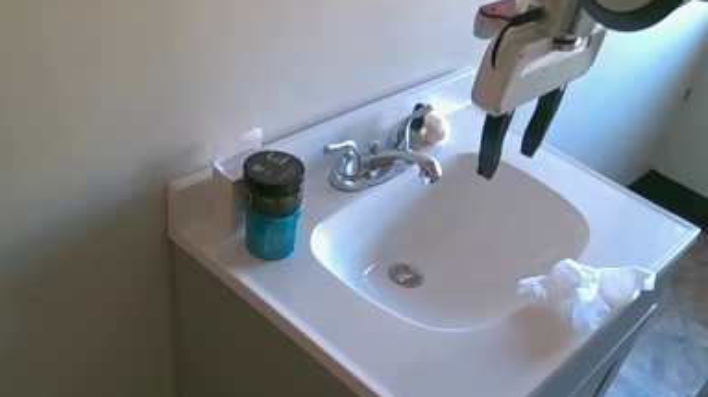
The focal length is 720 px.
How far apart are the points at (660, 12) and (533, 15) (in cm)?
15.5
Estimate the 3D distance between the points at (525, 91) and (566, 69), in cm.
7.7
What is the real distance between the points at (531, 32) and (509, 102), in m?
0.070
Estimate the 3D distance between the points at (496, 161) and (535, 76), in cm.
10.3
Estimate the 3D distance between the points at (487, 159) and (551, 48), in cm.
13.6
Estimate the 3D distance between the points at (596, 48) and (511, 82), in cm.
16.8
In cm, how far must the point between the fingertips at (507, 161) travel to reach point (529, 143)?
4.2
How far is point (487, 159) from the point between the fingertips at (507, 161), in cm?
5.5
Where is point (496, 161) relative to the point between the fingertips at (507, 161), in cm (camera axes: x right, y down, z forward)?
-2.3, 0.9, -5.1
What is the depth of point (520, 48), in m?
0.690
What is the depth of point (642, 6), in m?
0.570
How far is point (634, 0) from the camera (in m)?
0.569
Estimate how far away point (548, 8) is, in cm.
69.8
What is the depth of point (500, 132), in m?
0.775
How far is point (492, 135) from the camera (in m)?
0.786
